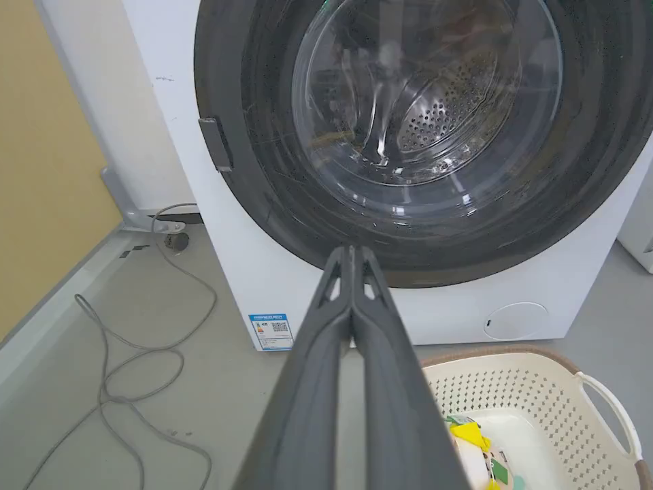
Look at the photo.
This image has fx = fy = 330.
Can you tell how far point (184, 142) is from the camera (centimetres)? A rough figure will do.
41 centimetres

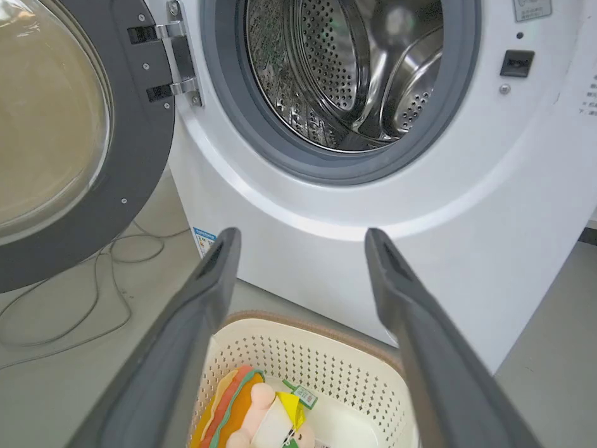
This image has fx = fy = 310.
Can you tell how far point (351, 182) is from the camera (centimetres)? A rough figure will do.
42 centimetres

